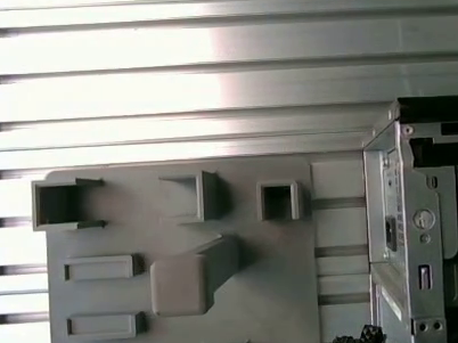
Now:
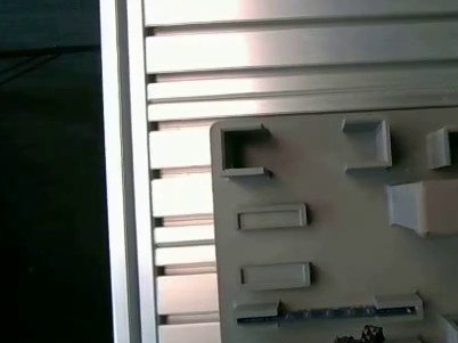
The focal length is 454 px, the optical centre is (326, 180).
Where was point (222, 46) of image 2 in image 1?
[60, 94]
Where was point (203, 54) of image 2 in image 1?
[41, 102]
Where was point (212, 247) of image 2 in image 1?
[46, 296]
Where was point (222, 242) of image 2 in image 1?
[53, 292]
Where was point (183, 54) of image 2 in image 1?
[22, 102]
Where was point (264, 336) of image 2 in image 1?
out of view
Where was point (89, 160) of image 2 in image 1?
hidden
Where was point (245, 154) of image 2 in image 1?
[78, 204]
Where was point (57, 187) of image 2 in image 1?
hidden
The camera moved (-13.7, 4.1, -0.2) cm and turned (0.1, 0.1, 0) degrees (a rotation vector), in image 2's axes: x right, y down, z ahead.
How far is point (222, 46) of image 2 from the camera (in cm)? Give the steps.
In image 1: (60, 94)
Lens distortion: small
Corrected for the turn = (60, 94) rotated by (-0.1, -0.1, 0) degrees = (59, 95)
Disparity in x = 59 - 222 = -163 px
Pixels from centre = 59 - 326 = -267 px
Depth = (focal length · move right - pixels from centre · move ahead) / disparity = (454 · (-13.7) - (-267) · (-0.2)) / (-163) = (-6219.8 - 53.4) / (-163) = -6273.2 / (-163) = 38.5 cm
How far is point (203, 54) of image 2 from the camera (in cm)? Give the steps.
In image 1: (41, 102)
Lens distortion: small
Corrected for the turn = (41, 102) rotated by (-0.1, -0.1, 0) degrees = (40, 103)
Disparity in x = 40 - 203 = -163 px
Pixels from centre = 40 - 326 = -286 px
Depth = (focal length · move right - pixels from centre · move ahead) / disparity = (454 · (-13.7) - (-286) · (-0.2)) / (-163) = (-6219.8 - 57.2) / (-163) = -6277 / (-163) = 38.5 cm
